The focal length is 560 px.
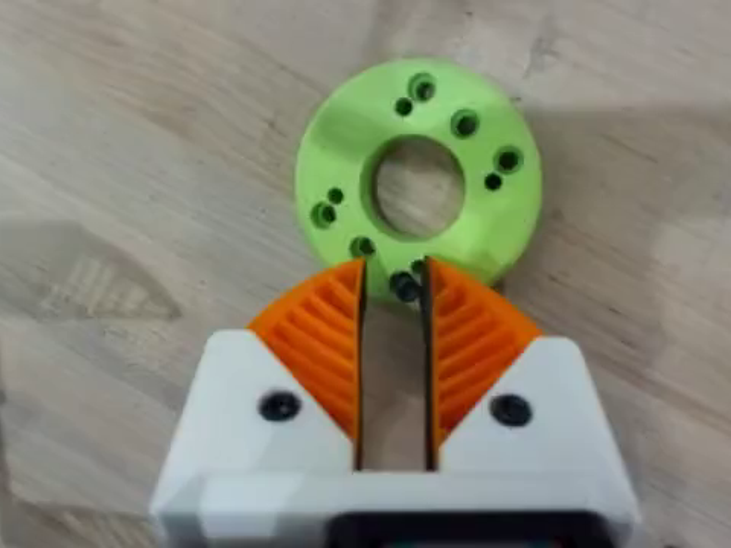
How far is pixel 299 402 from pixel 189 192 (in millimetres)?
129

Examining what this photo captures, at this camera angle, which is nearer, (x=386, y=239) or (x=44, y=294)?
(x=386, y=239)

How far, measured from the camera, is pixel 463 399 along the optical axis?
151mm

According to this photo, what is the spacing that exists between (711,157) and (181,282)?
0.217 metres

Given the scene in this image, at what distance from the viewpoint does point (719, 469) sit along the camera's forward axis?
0.214 meters

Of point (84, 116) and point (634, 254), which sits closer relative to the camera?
point (634, 254)

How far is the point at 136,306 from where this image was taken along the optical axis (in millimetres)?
251

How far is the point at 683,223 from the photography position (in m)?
0.204

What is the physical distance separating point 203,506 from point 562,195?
16.3 cm

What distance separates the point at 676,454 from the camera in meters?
0.217

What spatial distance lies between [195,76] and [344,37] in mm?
64

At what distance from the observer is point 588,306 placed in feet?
0.702

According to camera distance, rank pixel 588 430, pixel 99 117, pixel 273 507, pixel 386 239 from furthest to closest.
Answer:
pixel 99 117
pixel 386 239
pixel 588 430
pixel 273 507

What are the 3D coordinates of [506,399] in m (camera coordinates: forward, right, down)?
(0.144, 0.037, 0.033)

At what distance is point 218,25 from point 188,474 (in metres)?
0.179

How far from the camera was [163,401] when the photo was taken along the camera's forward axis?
10.09 inches

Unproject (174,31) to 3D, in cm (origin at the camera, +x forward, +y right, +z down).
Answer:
(23.0, -7.8, -10.0)

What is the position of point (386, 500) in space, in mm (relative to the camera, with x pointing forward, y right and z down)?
(111, 4, 45)

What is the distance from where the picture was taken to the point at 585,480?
0.390ft

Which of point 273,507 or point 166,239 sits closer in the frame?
point 273,507

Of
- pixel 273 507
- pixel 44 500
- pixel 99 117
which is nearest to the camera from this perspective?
pixel 273 507

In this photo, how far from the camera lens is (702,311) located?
0.206m

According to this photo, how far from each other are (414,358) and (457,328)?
0.060 m
